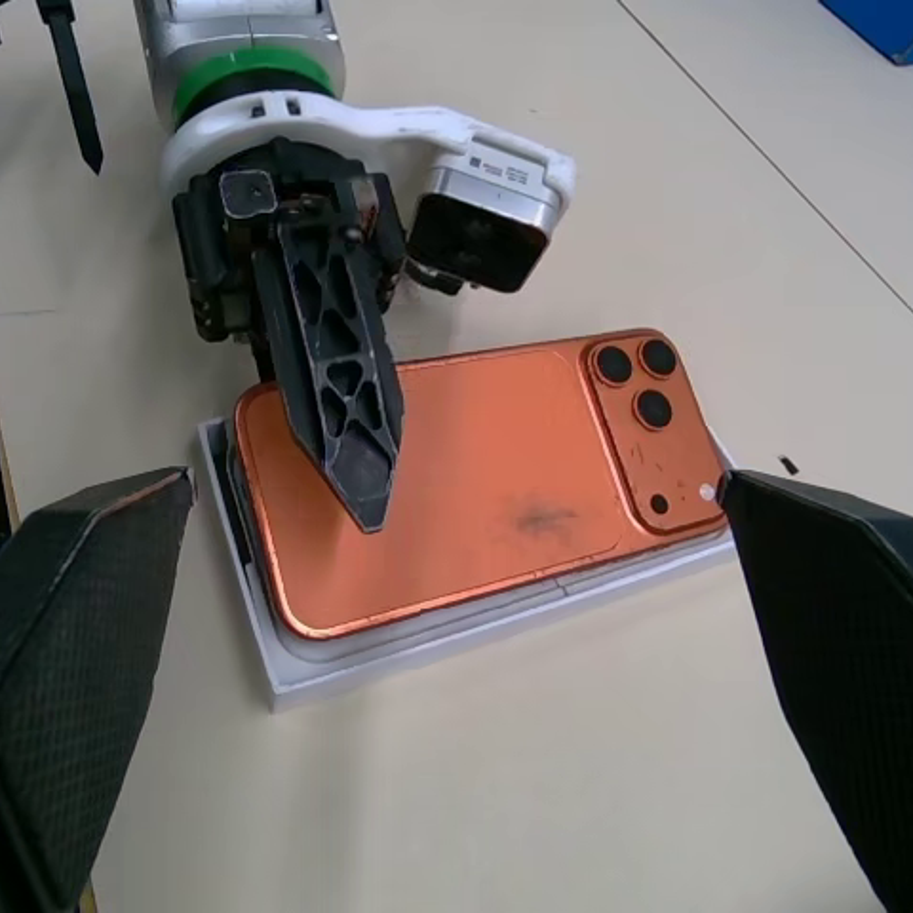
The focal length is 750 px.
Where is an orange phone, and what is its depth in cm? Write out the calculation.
Position in the image: (558, 457)
Endpoints: (448, 359), (510, 586)
Span in the image = sqrt((510 - 448)^2 + (586 - 359)^2) = 235 px
Real span ≈ 7.4 cm
Distance = focal length * real span / span in the image = 750 * 7.4 / 235 = 23.6 cm
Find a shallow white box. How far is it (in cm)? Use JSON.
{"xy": [303, 670], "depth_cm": 21.5}
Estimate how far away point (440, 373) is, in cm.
23.9
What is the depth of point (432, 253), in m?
0.237
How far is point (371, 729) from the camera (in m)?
0.215
